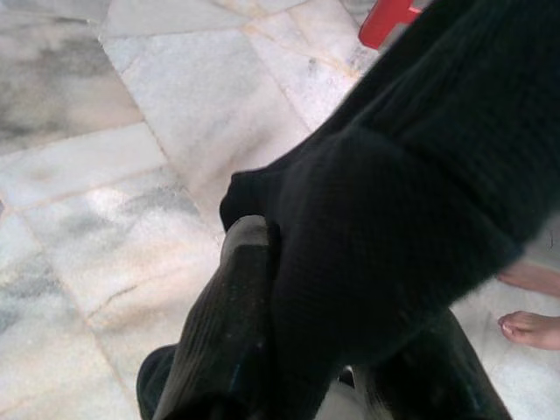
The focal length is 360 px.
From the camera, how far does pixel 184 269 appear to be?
0.70 meters

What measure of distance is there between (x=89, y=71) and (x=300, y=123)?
0.49 metres

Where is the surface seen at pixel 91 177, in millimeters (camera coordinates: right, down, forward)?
(-385, -67, 705)

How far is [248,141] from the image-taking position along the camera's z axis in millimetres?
811

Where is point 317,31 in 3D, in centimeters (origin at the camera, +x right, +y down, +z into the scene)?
(8.9, -48.2, 95.1)

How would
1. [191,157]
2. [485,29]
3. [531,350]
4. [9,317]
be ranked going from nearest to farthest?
[485,29]
[9,317]
[191,157]
[531,350]

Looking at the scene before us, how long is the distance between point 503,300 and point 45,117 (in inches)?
45.57

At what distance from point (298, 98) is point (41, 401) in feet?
2.60

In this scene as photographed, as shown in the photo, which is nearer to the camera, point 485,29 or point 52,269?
point 485,29

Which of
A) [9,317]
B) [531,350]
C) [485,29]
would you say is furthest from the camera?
[531,350]

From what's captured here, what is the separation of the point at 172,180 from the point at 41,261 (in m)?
0.28

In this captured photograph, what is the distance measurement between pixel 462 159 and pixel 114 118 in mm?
817

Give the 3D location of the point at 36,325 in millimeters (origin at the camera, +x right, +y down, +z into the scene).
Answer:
(-428, 199, 609)

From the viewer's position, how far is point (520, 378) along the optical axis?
0.87 meters

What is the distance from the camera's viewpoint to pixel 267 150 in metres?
0.82

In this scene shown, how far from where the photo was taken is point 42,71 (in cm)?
75.2

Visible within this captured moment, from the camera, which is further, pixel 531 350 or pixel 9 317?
pixel 531 350

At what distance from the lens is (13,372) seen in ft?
1.91

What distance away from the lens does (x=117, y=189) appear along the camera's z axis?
0.71 meters

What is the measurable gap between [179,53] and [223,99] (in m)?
0.15

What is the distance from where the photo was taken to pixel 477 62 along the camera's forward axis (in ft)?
0.20

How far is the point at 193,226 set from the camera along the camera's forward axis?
72.3cm

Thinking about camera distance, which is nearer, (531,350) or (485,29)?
(485,29)
